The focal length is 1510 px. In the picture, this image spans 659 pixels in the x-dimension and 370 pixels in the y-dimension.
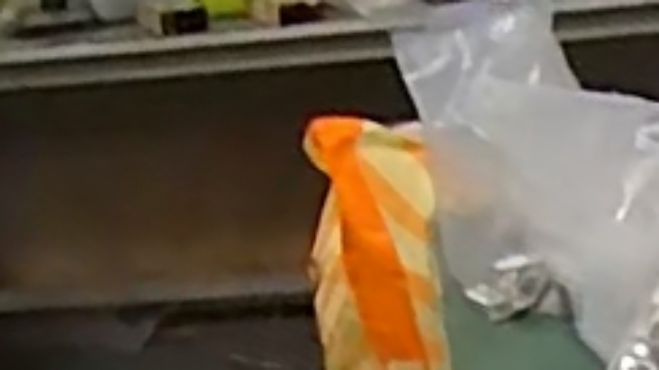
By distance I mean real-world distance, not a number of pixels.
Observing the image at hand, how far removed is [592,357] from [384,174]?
1.492 feet

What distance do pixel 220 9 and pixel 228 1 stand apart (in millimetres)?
34

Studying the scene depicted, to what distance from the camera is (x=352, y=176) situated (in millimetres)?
1606

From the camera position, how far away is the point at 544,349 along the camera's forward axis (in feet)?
4.026

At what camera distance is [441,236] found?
132.1 centimetres

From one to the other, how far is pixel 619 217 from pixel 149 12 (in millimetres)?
1373

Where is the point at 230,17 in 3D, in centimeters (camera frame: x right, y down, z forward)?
(-15.4, -26.0, 236.2)

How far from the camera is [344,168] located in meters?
1.604

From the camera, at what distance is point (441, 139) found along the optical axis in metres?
1.281

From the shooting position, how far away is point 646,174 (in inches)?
50.51

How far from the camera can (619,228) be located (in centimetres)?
124.3

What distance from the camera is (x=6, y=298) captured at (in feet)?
8.886

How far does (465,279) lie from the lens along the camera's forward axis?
132.7 cm

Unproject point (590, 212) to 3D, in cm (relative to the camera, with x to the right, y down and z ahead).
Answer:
(21.1, 2.2, 123.6)

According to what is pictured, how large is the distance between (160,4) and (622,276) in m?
1.389

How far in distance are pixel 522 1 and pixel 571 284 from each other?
26.7cm

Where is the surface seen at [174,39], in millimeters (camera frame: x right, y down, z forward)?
(-255, -240, 2491)
